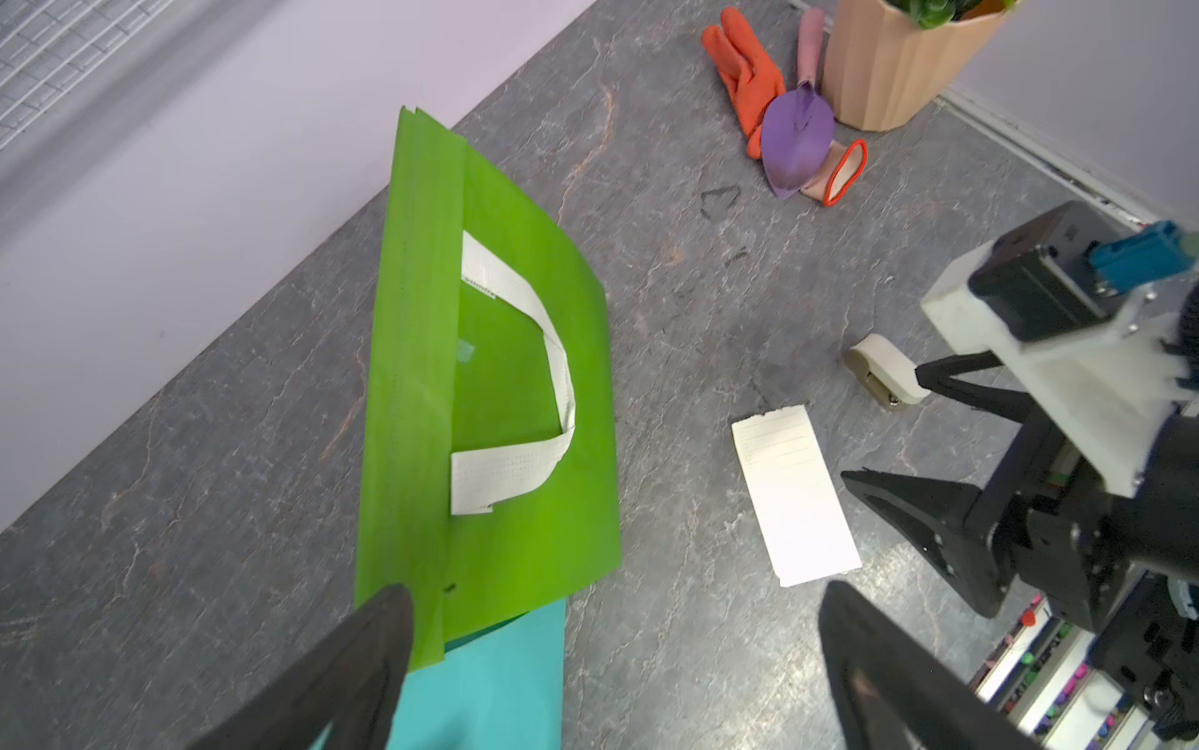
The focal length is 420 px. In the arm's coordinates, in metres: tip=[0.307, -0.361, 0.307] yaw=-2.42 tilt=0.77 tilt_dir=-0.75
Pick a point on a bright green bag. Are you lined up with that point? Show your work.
Bright green bag: pixel (519, 402)
Where the gripper would land if lowered vertically: (639, 534)
Error right in the picture: about -0.059 m
Error up in the picture: about 0.073 m
Picture right, in the arm's axes = (cos(yaw), sin(yaw)) = (cos(-2.42), sin(-2.42)) = (-0.751, -0.661)
Picture up, in the arm's axes = (-sin(yaw), cos(yaw)) = (0.661, -0.751)
Move = error right * picture right + error up * picture up = -0.059 * (-0.751, -0.661) + 0.073 * (0.661, -0.751) = (0.093, -0.016) m
Goal = tip + move = (0.307, -0.361) + (0.093, -0.016) = (0.400, -0.377) m
Length of the move = sqrt(0.093^2 + (-0.016)^2) = 0.094 m
Lined up (within 0.02 m)? 0.094 >= 0.02, so no
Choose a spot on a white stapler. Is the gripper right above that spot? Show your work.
White stapler: pixel (886, 370)
Where the gripper would land if lowered vertically: (639, 534)
Error right in the picture: about 0.210 m
Error up in the picture: about 0.121 m
Picture right, in the arm's axes = (cos(yaw), sin(yaw)) = (cos(-2.42), sin(-2.42)) = (-0.751, -0.661)
Picture up, in the arm's axes = (-sin(yaw), cos(yaw)) = (0.661, -0.751)
Move = error right * picture right + error up * picture up = 0.210 * (-0.751, -0.661) + 0.121 * (0.661, -0.751) = (-0.078, -0.230) m
Goal = tip + move = (0.307, -0.361) + (-0.078, -0.230) = (0.229, -0.591) m
Length of the move = sqrt((-0.078)^2 + (-0.230)^2) = 0.243 m
Lined up (within 0.02 m)? 0.243 >= 0.02, so no
